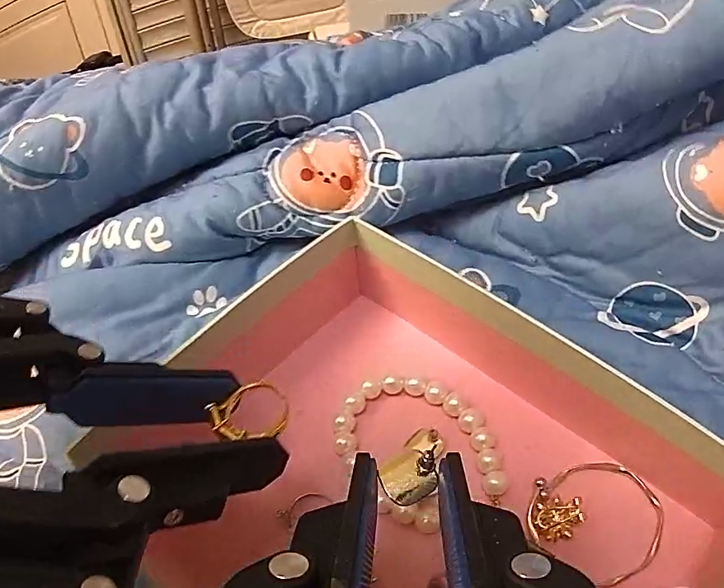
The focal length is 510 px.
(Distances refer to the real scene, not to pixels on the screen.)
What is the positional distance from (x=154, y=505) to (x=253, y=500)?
0.09 m

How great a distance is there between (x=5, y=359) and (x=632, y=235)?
9.56 inches

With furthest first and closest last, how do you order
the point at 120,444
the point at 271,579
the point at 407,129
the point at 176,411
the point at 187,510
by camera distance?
the point at 407,129 → the point at 120,444 → the point at 176,411 → the point at 187,510 → the point at 271,579

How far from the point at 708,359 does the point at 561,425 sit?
86 millimetres

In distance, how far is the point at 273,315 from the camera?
0.21 m

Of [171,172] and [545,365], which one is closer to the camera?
[545,365]

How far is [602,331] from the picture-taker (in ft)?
0.71

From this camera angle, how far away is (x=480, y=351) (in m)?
0.20

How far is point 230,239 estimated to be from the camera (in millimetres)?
252

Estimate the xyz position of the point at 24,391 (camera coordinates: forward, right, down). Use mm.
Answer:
(117, -95, 25)

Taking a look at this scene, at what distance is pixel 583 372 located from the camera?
0.16m

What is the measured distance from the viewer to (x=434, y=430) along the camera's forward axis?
0.19 m

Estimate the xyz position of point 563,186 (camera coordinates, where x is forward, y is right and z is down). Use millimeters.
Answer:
(232, 98, -54)

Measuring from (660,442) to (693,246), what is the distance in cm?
9.4

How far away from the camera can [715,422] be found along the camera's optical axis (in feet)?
0.58

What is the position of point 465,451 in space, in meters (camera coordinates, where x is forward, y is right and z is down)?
(0.188, 0.040, 0.061)

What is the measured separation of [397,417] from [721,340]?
158 millimetres

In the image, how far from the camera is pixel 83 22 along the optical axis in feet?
5.11

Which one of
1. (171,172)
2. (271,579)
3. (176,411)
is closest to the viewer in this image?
(271,579)

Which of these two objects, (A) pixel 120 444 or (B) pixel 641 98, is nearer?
(A) pixel 120 444

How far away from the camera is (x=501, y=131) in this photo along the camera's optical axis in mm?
218

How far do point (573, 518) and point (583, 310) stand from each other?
0.345 ft

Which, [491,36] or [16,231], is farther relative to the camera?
[491,36]
